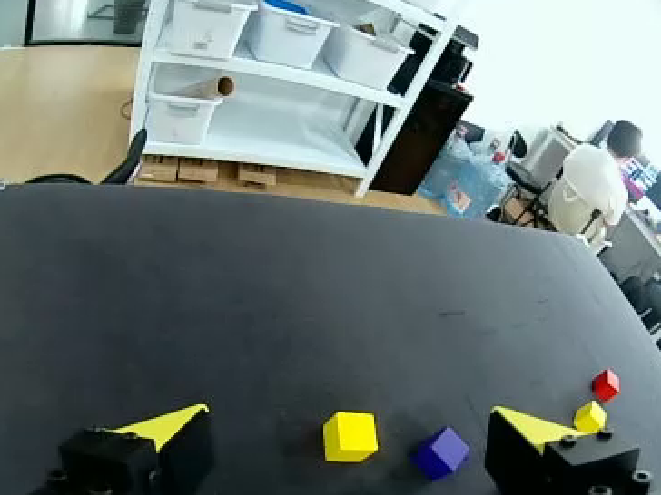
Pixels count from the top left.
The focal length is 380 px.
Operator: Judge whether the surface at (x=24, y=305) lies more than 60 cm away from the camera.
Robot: No
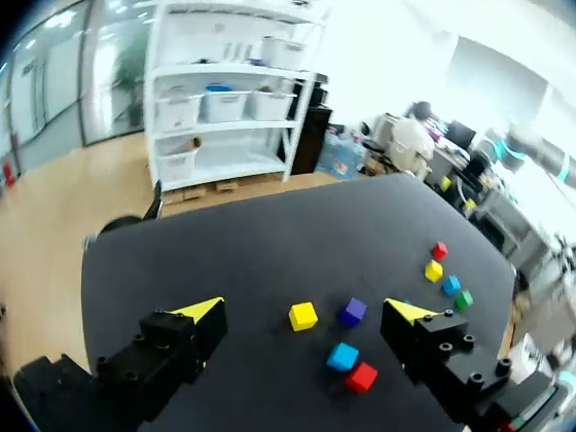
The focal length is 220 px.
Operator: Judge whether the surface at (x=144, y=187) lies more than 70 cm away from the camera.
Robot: Yes
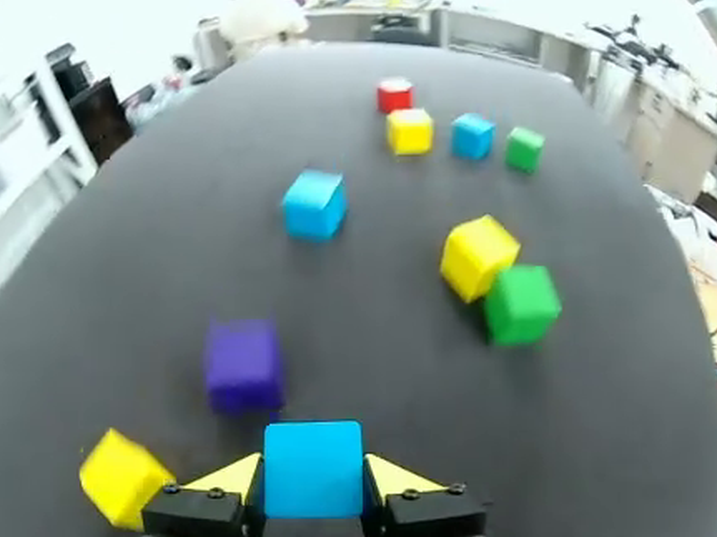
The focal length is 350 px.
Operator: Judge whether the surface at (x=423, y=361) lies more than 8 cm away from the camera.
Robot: Yes
